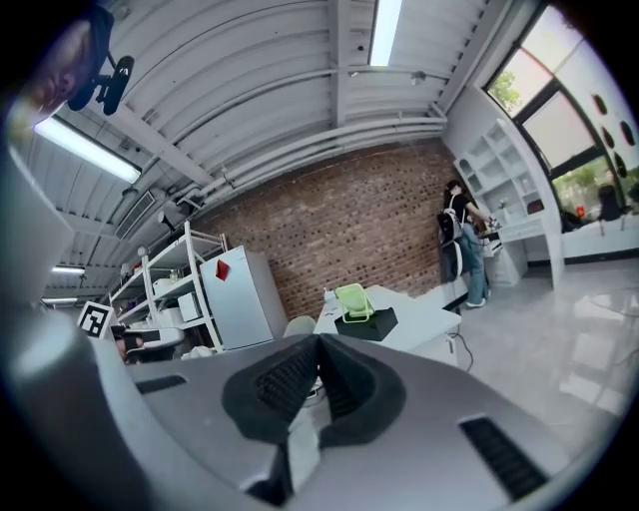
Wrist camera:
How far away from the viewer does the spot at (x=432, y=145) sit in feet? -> 6.2
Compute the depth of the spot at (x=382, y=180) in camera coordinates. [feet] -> 6.1
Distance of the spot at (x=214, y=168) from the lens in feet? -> 5.6
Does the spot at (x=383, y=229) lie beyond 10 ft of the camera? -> no
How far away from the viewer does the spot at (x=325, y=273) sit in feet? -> 5.9
